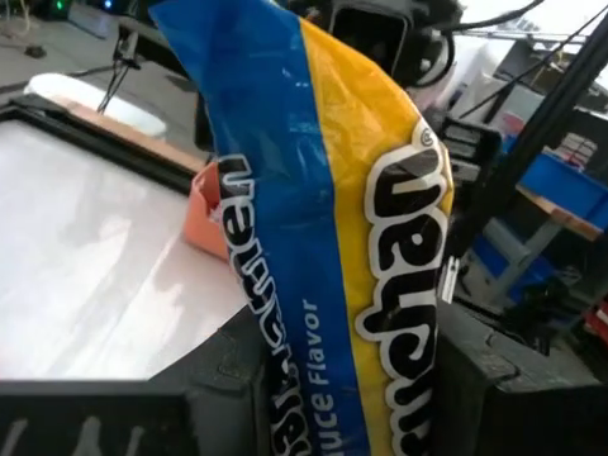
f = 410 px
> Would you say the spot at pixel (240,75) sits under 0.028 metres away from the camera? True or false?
false
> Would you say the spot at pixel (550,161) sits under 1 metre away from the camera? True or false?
false
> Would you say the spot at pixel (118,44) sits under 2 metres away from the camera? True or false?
true
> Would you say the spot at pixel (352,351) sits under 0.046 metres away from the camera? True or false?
false
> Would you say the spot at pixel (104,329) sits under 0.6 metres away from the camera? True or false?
true
